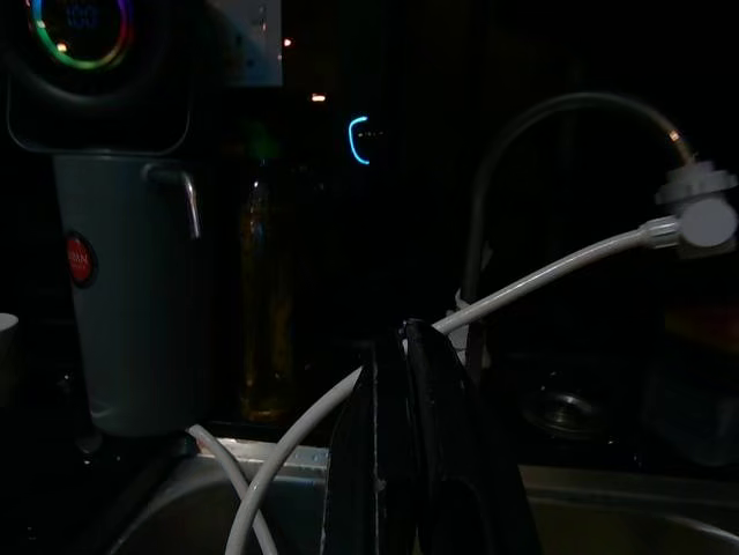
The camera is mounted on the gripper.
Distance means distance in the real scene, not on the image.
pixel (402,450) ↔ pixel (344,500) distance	1.1 cm
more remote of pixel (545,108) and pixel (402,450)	pixel (545,108)
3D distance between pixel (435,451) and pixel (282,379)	40.0 cm
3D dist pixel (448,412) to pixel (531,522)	1.9 cm
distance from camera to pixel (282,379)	44.8 cm
